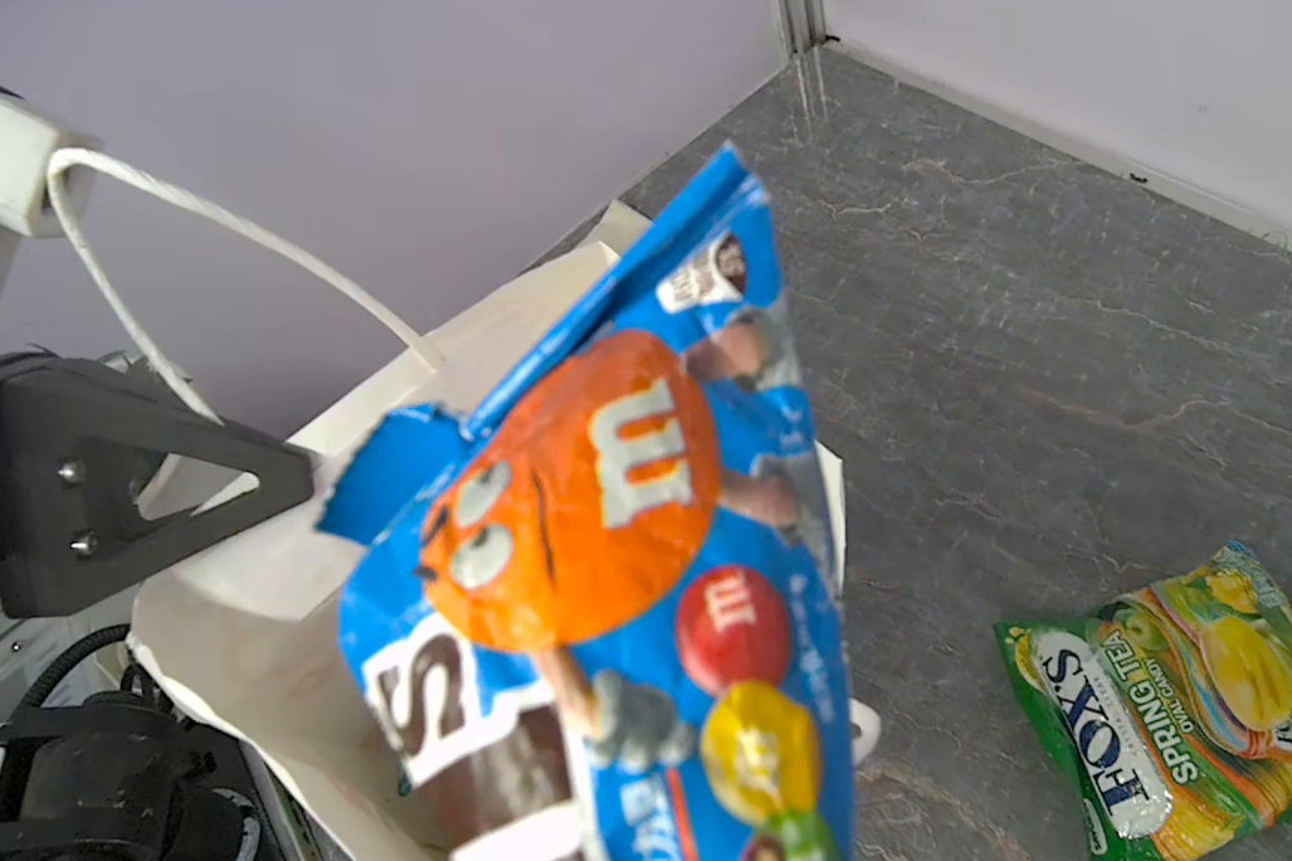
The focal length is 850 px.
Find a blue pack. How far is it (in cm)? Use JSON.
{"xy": [593, 609], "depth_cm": 7.3}
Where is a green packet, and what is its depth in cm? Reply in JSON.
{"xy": [1189, 704], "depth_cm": 39.5}
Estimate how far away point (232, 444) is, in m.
0.265
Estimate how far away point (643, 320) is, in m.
0.087
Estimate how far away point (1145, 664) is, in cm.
41.0
